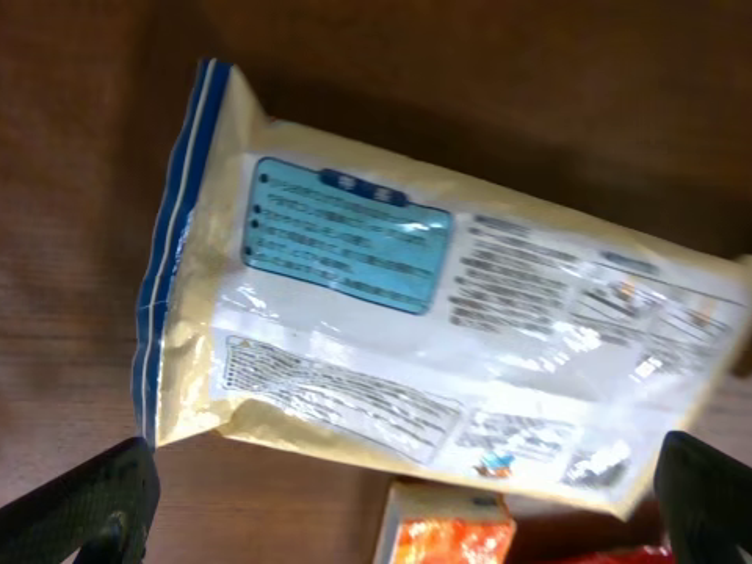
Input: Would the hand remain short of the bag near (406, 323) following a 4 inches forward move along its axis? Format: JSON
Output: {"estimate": false}
